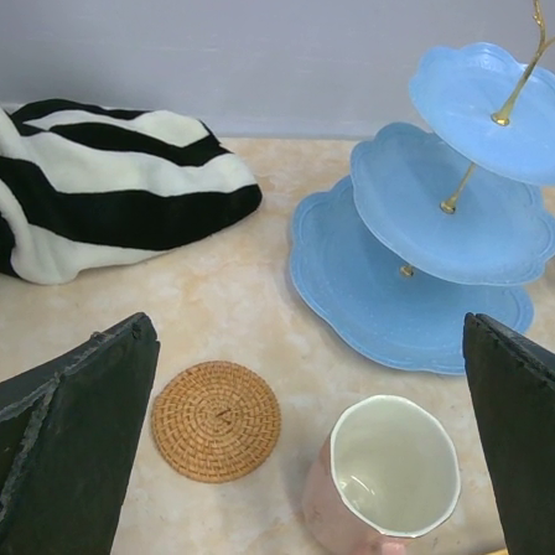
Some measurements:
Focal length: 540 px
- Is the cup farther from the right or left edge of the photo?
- Left.
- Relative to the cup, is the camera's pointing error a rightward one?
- No.
